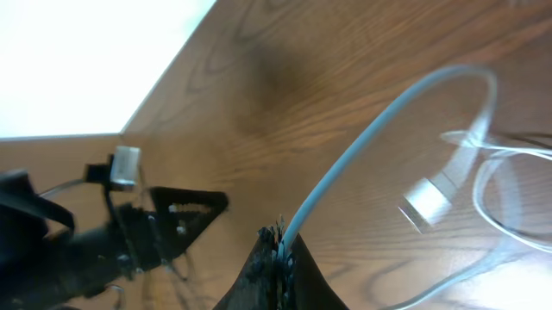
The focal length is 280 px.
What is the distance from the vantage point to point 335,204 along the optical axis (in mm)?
409

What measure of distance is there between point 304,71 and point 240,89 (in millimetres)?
153

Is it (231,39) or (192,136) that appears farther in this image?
(192,136)

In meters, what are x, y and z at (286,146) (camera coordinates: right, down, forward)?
(0.022, -0.011, 0.462)

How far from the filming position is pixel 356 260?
1.294ft

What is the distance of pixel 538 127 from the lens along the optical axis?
9.82 inches

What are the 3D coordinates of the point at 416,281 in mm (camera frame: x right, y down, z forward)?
(175, 156, 340)

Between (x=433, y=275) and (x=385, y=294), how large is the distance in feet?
0.239

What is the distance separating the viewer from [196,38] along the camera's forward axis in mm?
611

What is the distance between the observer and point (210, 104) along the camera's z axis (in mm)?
602

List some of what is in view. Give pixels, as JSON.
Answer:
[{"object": "white cable", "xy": [373, 126]}]

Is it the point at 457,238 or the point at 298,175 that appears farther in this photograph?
the point at 298,175

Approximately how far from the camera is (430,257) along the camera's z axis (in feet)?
1.067

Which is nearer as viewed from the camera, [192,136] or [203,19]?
[203,19]

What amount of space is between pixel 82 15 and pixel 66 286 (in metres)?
0.468

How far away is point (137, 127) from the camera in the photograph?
0.905 meters

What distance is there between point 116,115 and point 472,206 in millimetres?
939

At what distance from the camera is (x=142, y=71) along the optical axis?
0.700 metres
